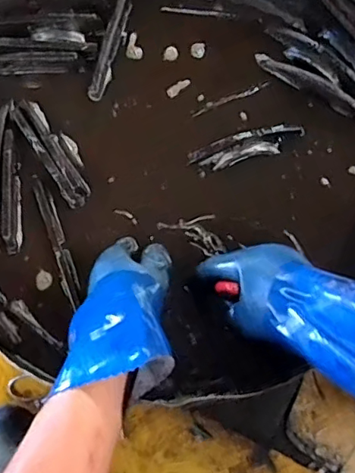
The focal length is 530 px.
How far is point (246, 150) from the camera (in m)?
0.605
